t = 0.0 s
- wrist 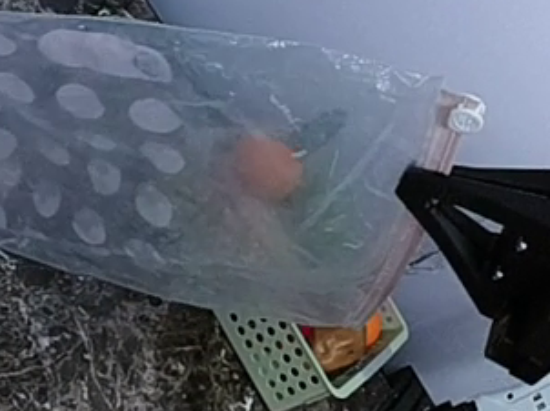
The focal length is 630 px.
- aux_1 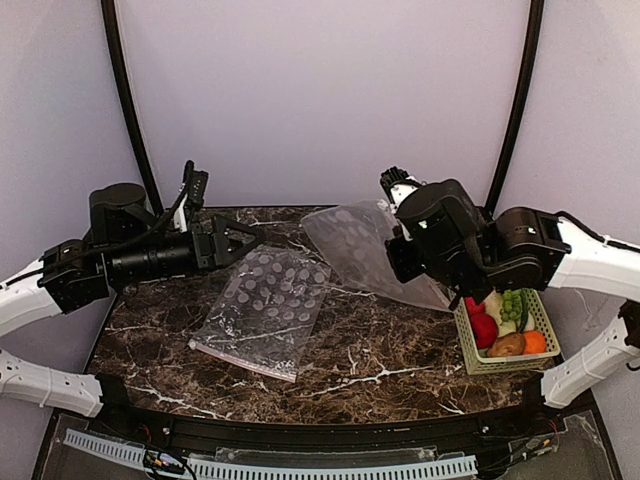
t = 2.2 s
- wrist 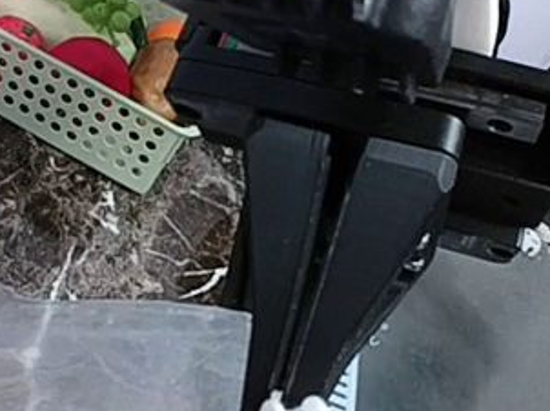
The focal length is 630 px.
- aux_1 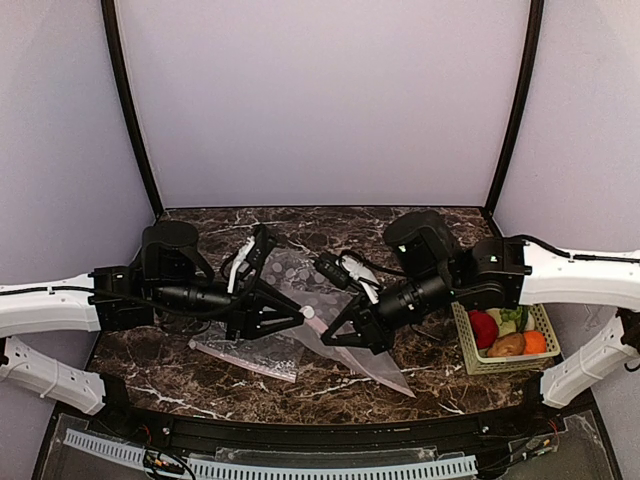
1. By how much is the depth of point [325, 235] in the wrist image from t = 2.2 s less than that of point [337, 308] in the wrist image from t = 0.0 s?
8.8 inches
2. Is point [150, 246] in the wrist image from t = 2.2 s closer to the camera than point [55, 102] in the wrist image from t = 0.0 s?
no
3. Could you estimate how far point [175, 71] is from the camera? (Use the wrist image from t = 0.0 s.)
approximately 10.7 inches
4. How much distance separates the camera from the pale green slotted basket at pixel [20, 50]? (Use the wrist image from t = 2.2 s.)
approximately 16.7 inches
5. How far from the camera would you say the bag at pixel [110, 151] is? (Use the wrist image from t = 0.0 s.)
approximately 12.2 inches
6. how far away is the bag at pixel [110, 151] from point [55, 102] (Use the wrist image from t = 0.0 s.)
approximately 1.5 inches
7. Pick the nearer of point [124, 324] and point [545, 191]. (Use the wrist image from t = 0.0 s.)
point [545, 191]
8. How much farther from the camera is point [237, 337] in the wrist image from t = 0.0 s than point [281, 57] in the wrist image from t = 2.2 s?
18.1 inches
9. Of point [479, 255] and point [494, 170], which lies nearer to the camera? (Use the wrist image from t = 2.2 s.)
point [494, 170]
